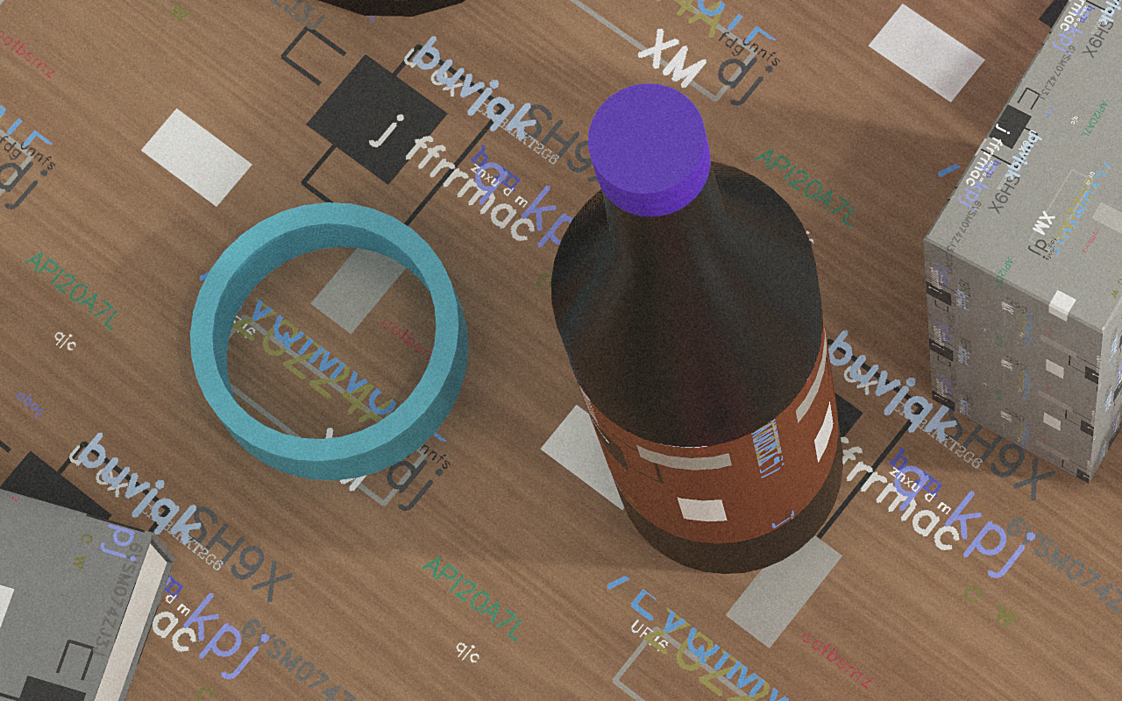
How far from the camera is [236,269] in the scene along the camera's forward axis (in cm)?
121.2

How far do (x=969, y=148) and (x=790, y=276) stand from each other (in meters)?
0.24

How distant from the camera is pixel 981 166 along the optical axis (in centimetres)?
104.8

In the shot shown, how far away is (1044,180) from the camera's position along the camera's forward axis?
1044 millimetres

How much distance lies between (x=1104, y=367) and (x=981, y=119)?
178 millimetres

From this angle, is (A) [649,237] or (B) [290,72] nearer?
(A) [649,237]

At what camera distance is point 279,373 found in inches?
48.19

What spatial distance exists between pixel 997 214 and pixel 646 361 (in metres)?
0.12

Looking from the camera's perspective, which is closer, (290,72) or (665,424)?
(665,424)

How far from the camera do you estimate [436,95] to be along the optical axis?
1.25 m

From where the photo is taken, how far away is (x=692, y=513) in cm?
111.5

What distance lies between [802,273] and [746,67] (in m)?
0.24

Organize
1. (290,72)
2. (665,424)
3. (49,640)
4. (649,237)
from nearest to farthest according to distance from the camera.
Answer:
1. (649,237)
2. (665,424)
3. (49,640)
4. (290,72)

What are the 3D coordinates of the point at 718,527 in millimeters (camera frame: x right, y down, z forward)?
(49, 56, 1128)

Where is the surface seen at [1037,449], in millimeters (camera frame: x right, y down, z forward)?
(156, 32, 1177)

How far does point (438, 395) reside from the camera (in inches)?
46.92

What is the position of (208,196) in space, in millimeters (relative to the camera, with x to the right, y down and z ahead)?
(-123, -53, 1247)

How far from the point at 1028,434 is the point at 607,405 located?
0.19m

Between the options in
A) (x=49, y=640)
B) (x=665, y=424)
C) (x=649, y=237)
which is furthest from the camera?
(x=49, y=640)

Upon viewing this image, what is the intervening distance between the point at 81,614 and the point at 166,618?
0.132ft

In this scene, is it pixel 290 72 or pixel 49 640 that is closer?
pixel 49 640

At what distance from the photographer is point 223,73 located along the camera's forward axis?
4.136ft

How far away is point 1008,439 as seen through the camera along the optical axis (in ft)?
3.89
